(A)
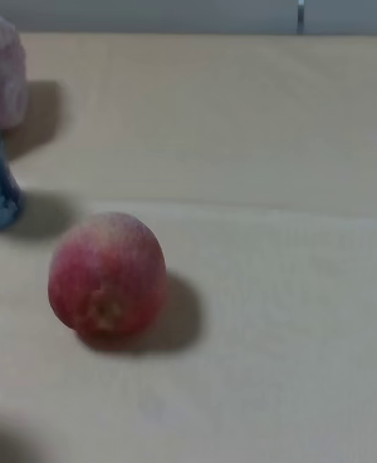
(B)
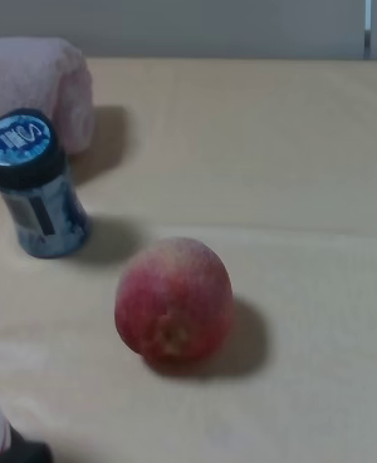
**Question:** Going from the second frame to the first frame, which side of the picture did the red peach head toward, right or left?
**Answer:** left

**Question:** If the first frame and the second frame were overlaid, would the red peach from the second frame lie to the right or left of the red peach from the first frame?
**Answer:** right

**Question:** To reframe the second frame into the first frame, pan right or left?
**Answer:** right

